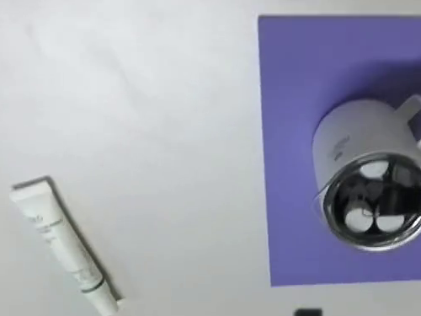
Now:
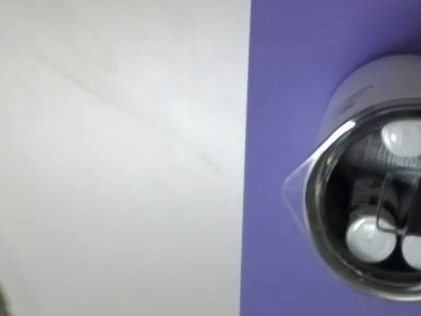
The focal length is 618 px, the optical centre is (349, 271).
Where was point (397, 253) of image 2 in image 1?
[374, 225]
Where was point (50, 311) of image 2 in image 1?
[142, 280]
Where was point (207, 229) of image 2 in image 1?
[243, 214]
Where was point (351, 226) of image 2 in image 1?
[347, 215]
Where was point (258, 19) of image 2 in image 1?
[265, 87]
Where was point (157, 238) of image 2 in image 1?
[210, 225]
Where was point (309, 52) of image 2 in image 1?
[299, 102]
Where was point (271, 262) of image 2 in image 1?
[287, 228]
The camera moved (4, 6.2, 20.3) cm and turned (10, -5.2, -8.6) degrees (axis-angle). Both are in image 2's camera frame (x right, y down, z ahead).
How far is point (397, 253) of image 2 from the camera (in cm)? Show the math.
Same point in image 1: (374, 225)
Lens distortion: small
Without the rotation = (374, 225) rotated by (-10, 5.2, 8.6) degrees = (429, 341)
Parallax in y = 341 - 253 = 88 px
Pixels from centre = 341 - 271 = 70 px
Depth = (focal length * move down - pixels from centre * move ahead) / parallax = (618 * 6.2 - 70 * 20.3) / 88 = (3831.6 - 1421) / 88 = 2410.6 / 88 = 27.4 cm
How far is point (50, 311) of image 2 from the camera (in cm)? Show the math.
Same point in image 1: (142, 280)
Lens distortion: small
Without the rotation = (142, 280) rotated by (-10, 5.2, 8.6) degrees = (193, 360)
Parallax in x = 193 - 50 = 143 px
Pixels from centre = 193 - 349 = -156 px
Depth = (focal length * move right - pixels from centre * move ahead) / parallax = (618 * 4 - (-156) * 20.3) / 143 = (2472 - (-3166.8)) / 143 = 5638.8 / 143 = 39.4 cm
